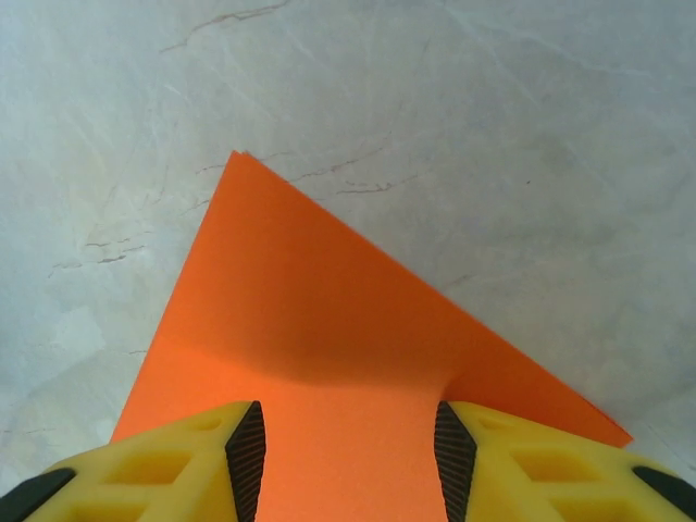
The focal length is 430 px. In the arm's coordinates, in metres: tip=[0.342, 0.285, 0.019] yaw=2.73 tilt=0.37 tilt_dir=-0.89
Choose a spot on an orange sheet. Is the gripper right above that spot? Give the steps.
Orange sheet: at (288, 314)
Where the gripper would land: (359, 404)
Offset right in the picture ≈ -0.017 m
Offset up in the picture ≈ 0.021 m
Picture right, in the arm's axes = (cos(yaw), sin(yaw)) = (cos(2.73), sin(2.73)) = (-0.916, 0.400)
Picture up, in the arm's axes = (-sin(yaw), cos(yaw)) = (-0.400, -0.916)
Move = offset right · picture right + offset up · picture up = -0.017 · (-0.916, 0.400) + 0.021 · (-0.400, -0.916) = (0.007, -0.026) m
Target = tip + move = (0.342, 0.285) + (0.007, -0.026) = (0.349, 0.259) m
Length of the move = √(0.007² + (-0.026)²) = 0.027 m
Lined up (within 0.02 m)? 0.027 ≥ 0.02, so no
